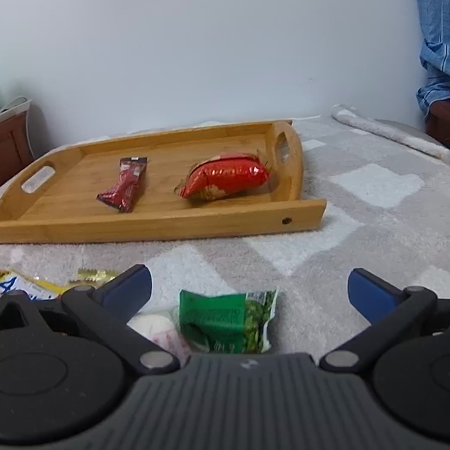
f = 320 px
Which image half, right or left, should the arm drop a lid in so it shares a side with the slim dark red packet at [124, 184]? Left
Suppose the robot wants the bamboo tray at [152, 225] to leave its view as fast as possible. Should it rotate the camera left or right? Right
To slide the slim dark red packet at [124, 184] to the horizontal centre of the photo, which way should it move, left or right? Right
